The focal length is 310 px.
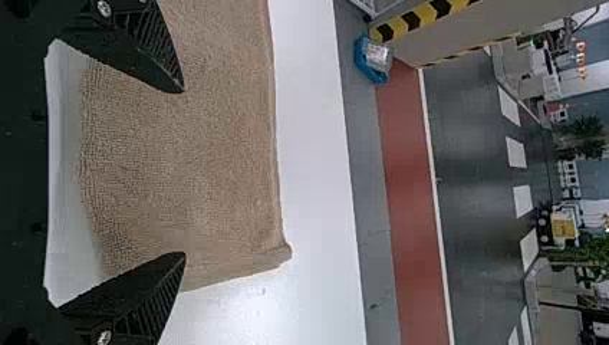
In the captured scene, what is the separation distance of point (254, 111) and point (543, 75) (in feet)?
27.51

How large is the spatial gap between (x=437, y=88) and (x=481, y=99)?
1.91 meters

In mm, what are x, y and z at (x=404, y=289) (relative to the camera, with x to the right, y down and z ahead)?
(659, 821, 2154)

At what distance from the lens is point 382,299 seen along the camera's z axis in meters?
1.92

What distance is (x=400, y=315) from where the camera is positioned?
2.07 metres

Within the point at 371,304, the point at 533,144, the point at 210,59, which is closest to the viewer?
the point at 210,59

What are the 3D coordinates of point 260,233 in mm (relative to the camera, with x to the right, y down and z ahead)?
(-45, 58, 289)

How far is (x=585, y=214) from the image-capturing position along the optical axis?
11426 millimetres

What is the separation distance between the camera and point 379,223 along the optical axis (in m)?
2.01

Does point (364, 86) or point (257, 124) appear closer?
point (257, 124)

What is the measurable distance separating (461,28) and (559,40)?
898.9 cm

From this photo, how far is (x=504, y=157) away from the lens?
5358 mm

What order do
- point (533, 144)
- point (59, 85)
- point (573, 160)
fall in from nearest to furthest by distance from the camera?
1. point (59, 85)
2. point (533, 144)
3. point (573, 160)

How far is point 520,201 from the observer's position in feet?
19.56

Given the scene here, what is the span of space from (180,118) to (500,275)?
502.9 cm

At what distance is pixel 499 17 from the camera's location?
199.6 cm

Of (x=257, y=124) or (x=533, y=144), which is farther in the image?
(x=533, y=144)

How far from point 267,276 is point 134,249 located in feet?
0.42

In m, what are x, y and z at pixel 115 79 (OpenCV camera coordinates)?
(-0.137, -0.064, 0.218)

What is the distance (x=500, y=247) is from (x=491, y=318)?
111.4cm

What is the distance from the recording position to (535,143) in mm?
8595

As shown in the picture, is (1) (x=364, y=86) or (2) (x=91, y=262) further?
(1) (x=364, y=86)

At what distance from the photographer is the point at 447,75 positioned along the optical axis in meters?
3.52
